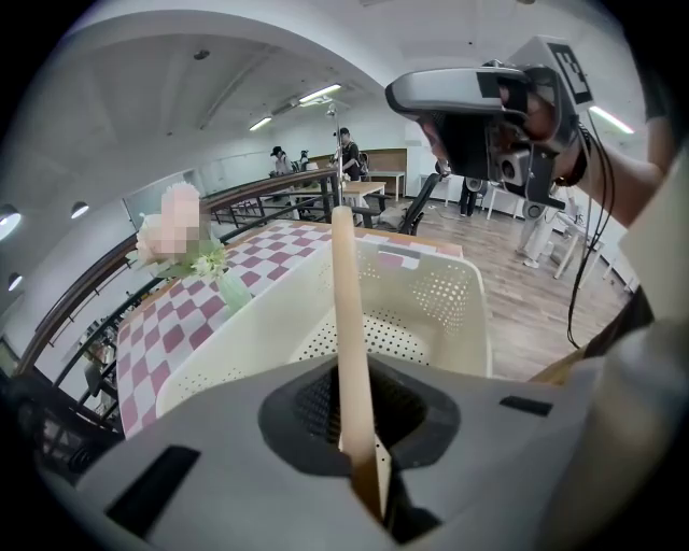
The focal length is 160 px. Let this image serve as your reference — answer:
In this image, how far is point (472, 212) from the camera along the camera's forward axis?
2892 mm

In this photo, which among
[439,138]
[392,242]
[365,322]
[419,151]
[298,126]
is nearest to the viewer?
[439,138]

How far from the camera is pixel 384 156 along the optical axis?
3779mm

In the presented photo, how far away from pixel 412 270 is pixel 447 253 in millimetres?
346

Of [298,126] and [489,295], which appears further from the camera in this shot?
[298,126]

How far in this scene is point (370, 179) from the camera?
414.3 centimetres

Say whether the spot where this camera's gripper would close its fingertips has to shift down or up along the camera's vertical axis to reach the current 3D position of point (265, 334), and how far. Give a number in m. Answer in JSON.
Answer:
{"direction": "down", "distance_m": 0.032}

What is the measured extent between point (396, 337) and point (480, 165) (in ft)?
0.942

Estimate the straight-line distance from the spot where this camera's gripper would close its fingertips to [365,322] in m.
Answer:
0.217

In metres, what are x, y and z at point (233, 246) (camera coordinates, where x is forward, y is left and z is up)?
(0.698, 0.557, 0.132)

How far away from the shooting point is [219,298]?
41.1 centimetres

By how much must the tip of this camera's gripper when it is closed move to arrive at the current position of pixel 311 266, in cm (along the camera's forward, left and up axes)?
(15.8, 6.7, 6.6)

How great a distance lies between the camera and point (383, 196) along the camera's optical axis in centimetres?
151.1

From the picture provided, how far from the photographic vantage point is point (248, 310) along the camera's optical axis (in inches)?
7.01

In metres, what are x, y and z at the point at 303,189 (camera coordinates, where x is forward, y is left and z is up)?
(2.028, 0.593, 1.144)

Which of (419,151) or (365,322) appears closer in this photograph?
(365,322)

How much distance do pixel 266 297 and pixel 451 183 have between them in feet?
15.225

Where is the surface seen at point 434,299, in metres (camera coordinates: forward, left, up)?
(0.270, -0.158, -0.047)

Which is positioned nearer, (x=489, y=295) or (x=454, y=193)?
(x=489, y=295)

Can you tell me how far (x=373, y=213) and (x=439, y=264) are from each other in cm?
92.7

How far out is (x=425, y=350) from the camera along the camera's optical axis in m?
0.258

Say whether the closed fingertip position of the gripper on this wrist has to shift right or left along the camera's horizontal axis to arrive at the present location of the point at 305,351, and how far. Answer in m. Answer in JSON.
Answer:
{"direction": "left", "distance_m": 0.084}

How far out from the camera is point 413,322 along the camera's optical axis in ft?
0.998

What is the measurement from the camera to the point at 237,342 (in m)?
0.168

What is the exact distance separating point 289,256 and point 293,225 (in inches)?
13.59

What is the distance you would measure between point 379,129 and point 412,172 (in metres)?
1.472

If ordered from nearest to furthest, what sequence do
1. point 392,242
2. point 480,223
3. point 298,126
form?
point 392,242 → point 480,223 → point 298,126
